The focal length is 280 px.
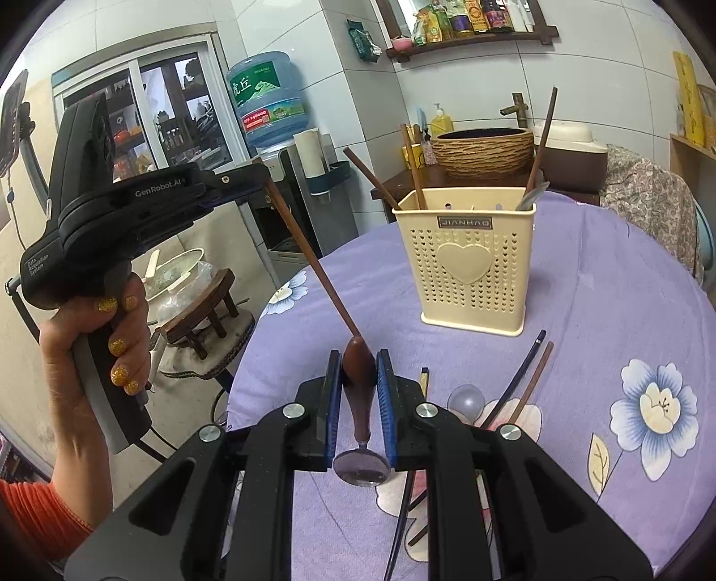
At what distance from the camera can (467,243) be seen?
0.25 meters

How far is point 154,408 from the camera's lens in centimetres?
82.1

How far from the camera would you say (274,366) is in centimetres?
35.7

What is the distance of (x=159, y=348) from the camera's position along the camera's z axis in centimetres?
52.4

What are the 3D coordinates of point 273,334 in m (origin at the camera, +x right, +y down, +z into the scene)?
(-0.135, 0.073, 0.418)

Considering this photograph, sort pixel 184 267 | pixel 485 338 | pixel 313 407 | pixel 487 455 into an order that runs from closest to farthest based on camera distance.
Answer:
pixel 487 455, pixel 313 407, pixel 485 338, pixel 184 267

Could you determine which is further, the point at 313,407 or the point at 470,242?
the point at 470,242

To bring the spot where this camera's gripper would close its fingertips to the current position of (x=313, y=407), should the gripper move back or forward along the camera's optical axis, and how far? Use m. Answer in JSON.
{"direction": "back", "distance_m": 0.047}

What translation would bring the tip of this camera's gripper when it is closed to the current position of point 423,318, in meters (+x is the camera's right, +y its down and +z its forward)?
(0.082, 0.002, 0.220)

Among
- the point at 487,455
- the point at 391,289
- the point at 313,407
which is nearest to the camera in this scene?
the point at 487,455

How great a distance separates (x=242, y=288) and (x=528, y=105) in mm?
1480

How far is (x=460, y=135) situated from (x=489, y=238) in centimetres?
94.5

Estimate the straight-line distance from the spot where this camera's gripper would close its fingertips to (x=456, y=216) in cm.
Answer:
17.1

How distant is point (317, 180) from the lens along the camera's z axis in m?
0.89

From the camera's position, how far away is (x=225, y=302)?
2.203 feet

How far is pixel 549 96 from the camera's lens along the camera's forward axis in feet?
2.29

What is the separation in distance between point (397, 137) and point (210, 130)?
85.6 centimetres

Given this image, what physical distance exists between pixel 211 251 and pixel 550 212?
1.15 meters

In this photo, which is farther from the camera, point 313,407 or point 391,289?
point 391,289

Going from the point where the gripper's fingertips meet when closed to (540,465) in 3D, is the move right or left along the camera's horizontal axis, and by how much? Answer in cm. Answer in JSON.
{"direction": "right", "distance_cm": 4.4}

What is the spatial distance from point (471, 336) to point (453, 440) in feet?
0.87

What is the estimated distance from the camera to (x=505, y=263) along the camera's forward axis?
236 mm

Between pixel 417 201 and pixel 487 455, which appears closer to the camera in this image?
pixel 487 455

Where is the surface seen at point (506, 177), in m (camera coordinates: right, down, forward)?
(0.469, -0.354, 0.733)

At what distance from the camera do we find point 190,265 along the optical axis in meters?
0.71

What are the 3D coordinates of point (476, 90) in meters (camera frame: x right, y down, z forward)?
(0.503, -0.849, 0.870)

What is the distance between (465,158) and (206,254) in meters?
1.02
